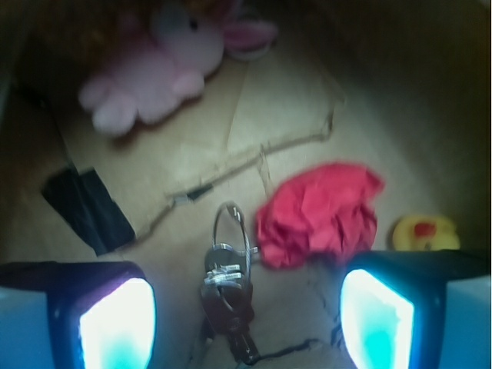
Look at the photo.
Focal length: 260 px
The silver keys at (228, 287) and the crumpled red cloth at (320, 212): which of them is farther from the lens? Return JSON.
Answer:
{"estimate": "silver keys"}
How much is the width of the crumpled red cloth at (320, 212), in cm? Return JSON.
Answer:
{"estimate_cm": 3.6}
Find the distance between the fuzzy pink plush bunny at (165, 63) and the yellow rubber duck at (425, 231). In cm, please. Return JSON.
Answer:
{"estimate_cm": 14.3}
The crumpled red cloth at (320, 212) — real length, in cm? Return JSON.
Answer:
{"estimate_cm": 5.4}
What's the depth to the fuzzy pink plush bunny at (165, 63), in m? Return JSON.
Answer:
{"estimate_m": 0.116}
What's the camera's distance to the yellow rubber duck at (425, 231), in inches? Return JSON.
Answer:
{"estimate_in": 4.4}
